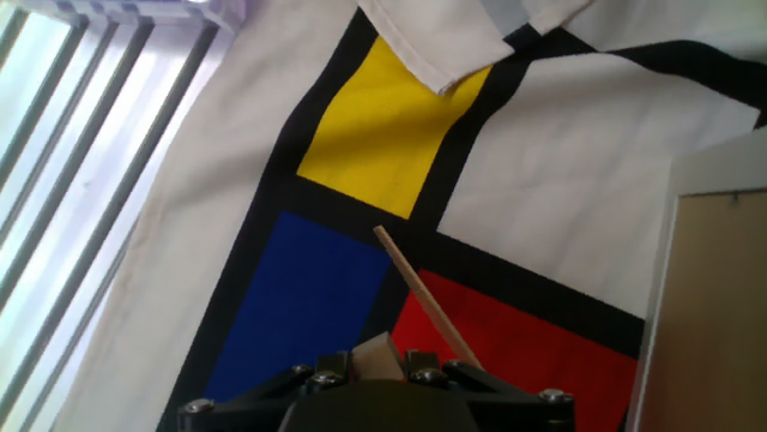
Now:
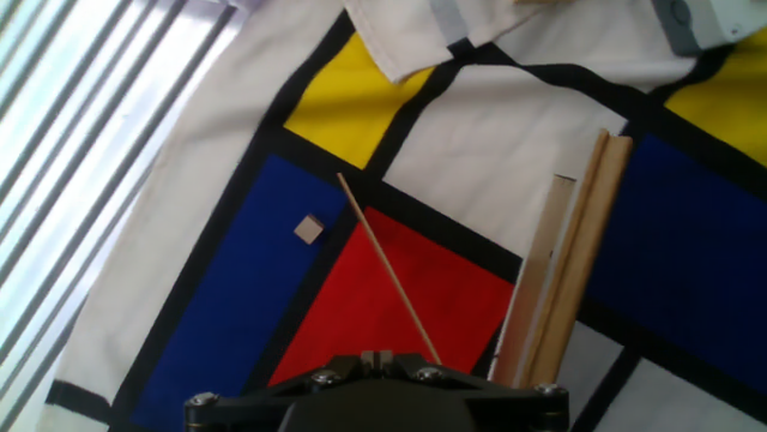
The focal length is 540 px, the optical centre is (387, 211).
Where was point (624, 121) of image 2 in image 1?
[756, 113]
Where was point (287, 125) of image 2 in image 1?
[300, 171]
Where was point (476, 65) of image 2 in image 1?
[548, 58]
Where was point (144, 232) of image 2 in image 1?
[122, 337]
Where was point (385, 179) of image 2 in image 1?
[440, 229]
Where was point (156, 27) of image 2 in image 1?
[114, 68]
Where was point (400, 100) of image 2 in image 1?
[451, 116]
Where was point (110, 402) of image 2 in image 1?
out of view
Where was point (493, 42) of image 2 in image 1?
[562, 27]
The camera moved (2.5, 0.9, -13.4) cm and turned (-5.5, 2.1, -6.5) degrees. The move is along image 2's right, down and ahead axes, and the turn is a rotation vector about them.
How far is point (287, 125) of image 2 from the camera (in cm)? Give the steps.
In image 1: (300, 171)
Lens distortion: small
Corrected for the turn = (300, 171) rotated by (5.5, -2.1, 6.5) degrees = (287, 107)
Parallax in y = 107 - 125 = -18 px
Pixels from centre = 107 - 211 = -104 px
Depth = (focal length × move down - pixels from centre × move ahead) / parallax = (540 × 0.9 - (-104) × (-13.4)) / (-18) = (486 - 1393.6) / (-18) = -907.6 / (-18) = 50.4 cm
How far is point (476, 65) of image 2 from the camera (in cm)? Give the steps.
In image 1: (548, 58)
Lens distortion: small
Corrected for the turn = (548, 58) rotated by (5.5, -2.1, 6.5) degrees = (551, 21)
Parallax in x = 551 - 476 = 75 px
Pixels from centre = 551 - 387 = 164 px
Depth = (focal length × move right - pixels from centre × move ahead) / parallax = (540 × 2.5 - 164 × (-13.4)) / 75 = (1350 - (-2197.6)) / 75 = 3547.6 / 75 = 47.3 cm
